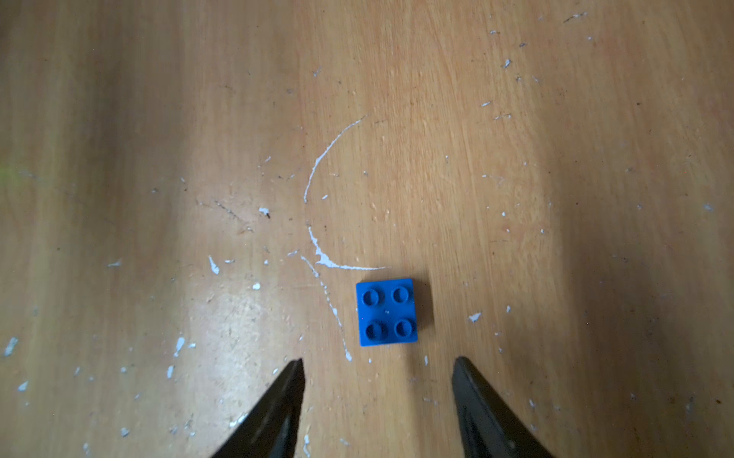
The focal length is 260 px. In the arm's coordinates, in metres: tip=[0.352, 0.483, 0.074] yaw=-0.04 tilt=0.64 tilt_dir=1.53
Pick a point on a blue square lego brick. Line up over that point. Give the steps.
Blue square lego brick: pixel (386, 312)
Spot straight below the gripper: (372, 344)
Offset right in the image ≈ 0.007 m
Offset up in the image ≈ 0.015 m
Image right, in the arm's axes = (cos(yaw), sin(yaw)) = (cos(-0.04), sin(-0.04)) = (0.999, -0.040)
Image up, in the arm's axes = (-sin(yaw), cos(yaw)) = (0.040, 0.999)
Move = offset right * image right + offset up * image up = 0.007 * (0.999, -0.040) + 0.015 * (0.040, 0.999) = (0.008, 0.015) m
Goal = tip + move = (0.352, 0.483) + (0.008, 0.015) = (0.360, 0.498) m
Distance to move = sqrt(0.008^2 + 0.015^2) = 0.017 m
Lined up before the move (within 0.02 m)? 0.017 < 0.02, so yes
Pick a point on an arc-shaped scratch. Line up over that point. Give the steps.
Arc-shaped scratch: pixel (317, 162)
Spot straight below the gripper: (372, 344)
Offset right in the image ≈ -0.037 m
Offset up in the image ≈ 0.104 m
Image right, in the arm's axes = (cos(yaw), sin(yaw)) = (cos(-0.04), sin(-0.04)) = (0.999, -0.040)
Image up, in the arm's axes = (-sin(yaw), cos(yaw)) = (0.040, 0.999)
Move = offset right * image right + offset up * image up = -0.037 * (0.999, -0.040) + 0.104 * (0.040, 0.999) = (-0.033, 0.105) m
Goal = tip + move = (0.352, 0.483) + (-0.033, 0.105) = (0.319, 0.588) m
Distance to move = sqrt((-0.033)^2 + 0.105^2) = 0.110 m
Lined up before the move (within 0.02 m)? 0.110 >= 0.02, so no
